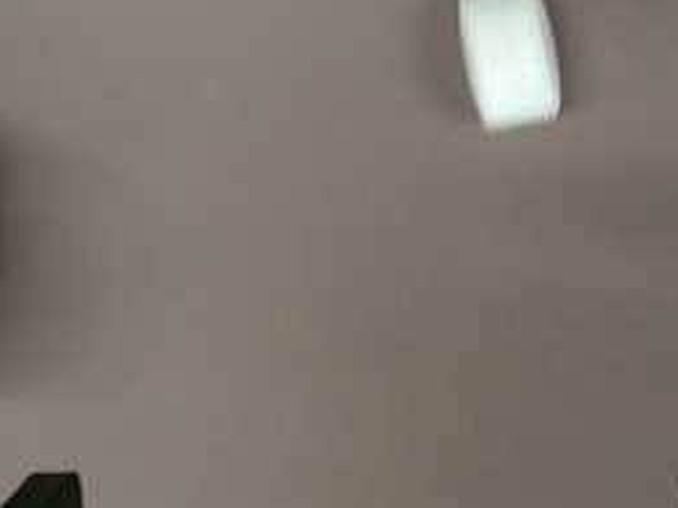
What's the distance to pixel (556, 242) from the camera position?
About 18.7 in.
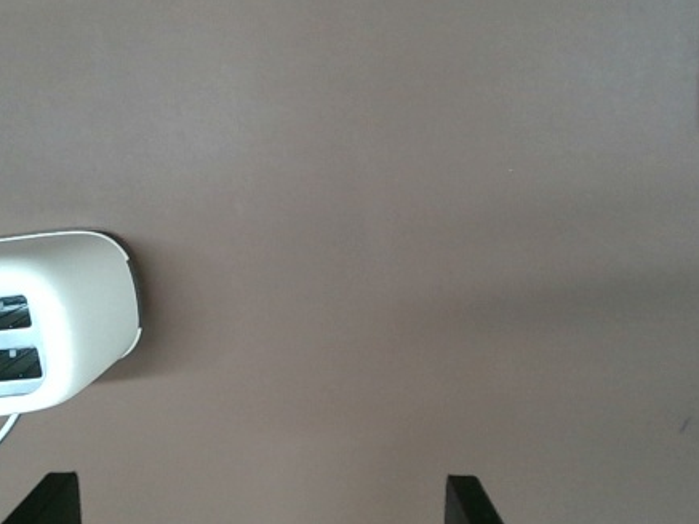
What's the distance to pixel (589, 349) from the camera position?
About 24.9 in.
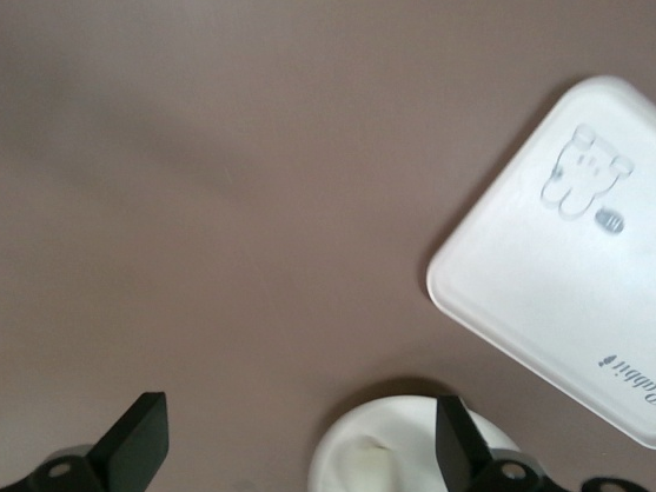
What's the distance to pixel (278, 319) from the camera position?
About 16.1 in.
